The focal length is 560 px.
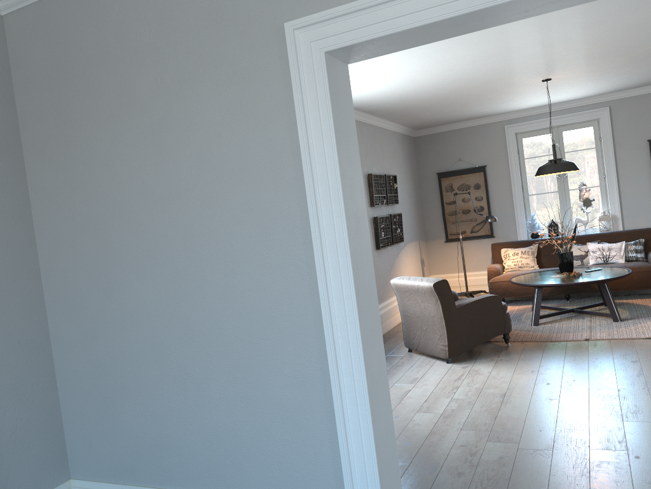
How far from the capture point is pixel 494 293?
766cm

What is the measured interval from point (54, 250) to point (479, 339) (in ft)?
12.9

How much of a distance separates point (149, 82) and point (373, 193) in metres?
4.84

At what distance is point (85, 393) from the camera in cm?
272

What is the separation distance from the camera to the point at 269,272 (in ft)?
7.32

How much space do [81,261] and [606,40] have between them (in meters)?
4.75

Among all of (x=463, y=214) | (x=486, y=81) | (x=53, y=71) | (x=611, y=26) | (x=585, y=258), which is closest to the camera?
(x=53, y=71)

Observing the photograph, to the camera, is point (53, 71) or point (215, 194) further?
point (53, 71)

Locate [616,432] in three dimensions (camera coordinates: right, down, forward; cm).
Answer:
(173, 113, 335)

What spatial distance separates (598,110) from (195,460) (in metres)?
7.71

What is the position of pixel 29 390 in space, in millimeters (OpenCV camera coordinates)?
(-1399, 707, 2665)

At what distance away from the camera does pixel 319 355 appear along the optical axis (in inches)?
85.4

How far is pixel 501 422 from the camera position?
3718mm

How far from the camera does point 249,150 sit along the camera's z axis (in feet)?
7.29

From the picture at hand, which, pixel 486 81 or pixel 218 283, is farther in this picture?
pixel 486 81

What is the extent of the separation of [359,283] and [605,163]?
7271mm

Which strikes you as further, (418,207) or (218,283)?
(418,207)

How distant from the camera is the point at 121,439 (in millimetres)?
2650

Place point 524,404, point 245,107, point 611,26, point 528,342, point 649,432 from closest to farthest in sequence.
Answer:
1. point 245,107
2. point 649,432
3. point 524,404
4. point 611,26
5. point 528,342

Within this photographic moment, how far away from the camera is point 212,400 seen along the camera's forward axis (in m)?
2.40

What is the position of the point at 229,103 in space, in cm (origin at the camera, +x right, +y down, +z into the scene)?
(-38, -55, 224)

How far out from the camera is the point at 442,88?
6.18m

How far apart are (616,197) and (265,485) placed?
7426mm
